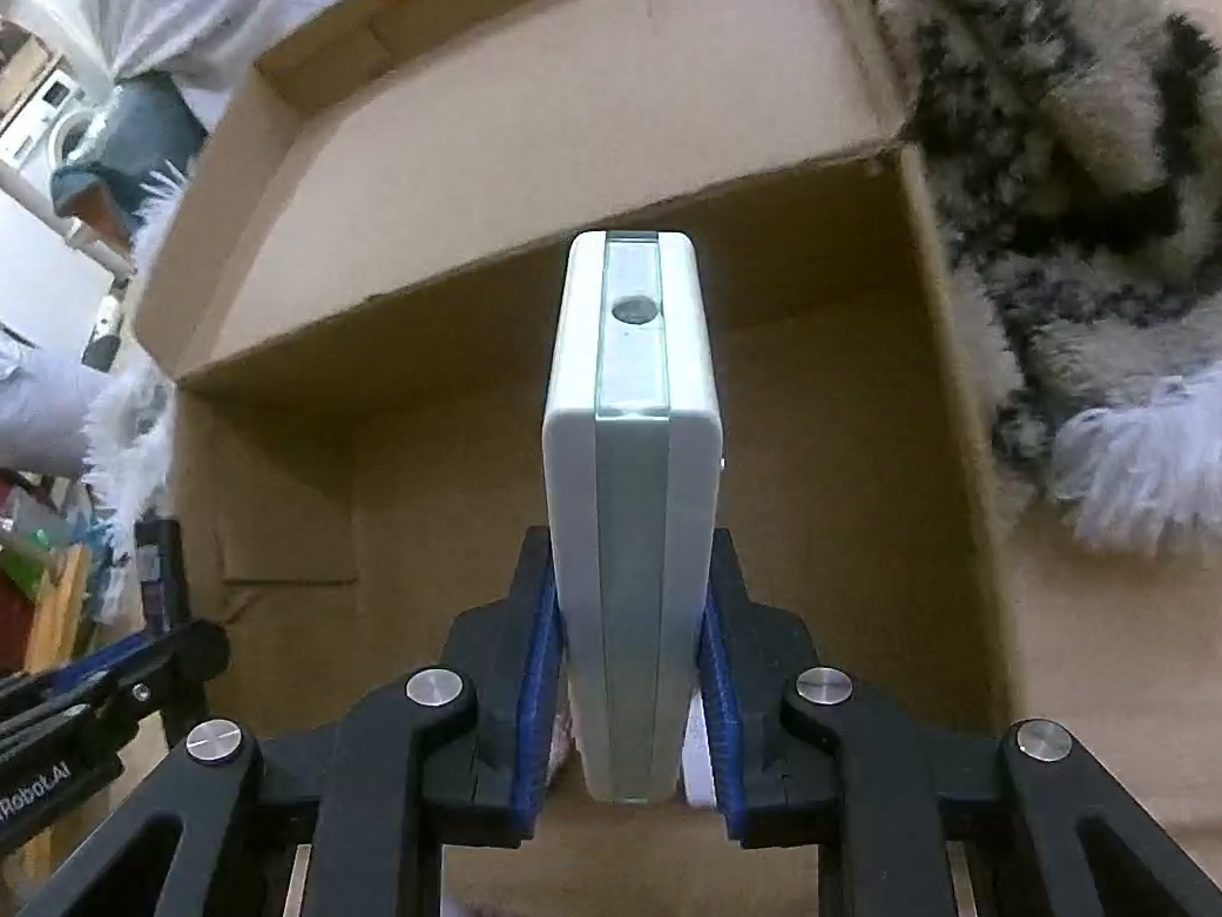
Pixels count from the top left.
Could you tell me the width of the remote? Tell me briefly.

Just about 0.020 m.

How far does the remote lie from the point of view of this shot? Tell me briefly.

Looks like 0.086 m.

